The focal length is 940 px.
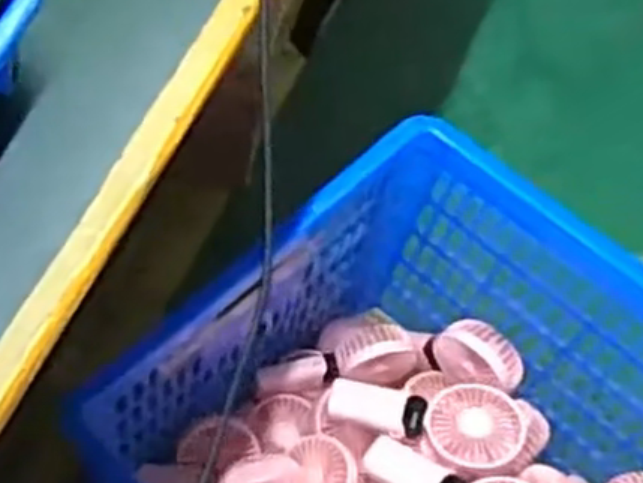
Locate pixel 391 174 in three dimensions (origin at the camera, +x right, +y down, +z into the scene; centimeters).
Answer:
(6.2, -6.8, 99.1)

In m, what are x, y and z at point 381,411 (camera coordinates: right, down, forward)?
(0.051, 0.172, 1.015)

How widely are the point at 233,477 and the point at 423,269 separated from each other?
0.323 m

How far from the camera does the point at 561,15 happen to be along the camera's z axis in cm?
167.4

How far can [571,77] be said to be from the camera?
5.547 ft

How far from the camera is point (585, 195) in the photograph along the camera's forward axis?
5.601 feet

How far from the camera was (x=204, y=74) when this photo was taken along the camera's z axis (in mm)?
531

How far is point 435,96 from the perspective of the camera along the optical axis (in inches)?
67.27

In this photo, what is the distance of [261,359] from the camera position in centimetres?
108.6

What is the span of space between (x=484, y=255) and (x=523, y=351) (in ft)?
0.408

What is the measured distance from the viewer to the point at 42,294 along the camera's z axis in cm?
44.8

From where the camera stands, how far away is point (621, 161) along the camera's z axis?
1.684 meters

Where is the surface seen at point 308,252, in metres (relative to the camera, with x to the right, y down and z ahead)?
(-0.019, 0.010, 0.951)

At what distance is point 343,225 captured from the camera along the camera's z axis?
3.210ft
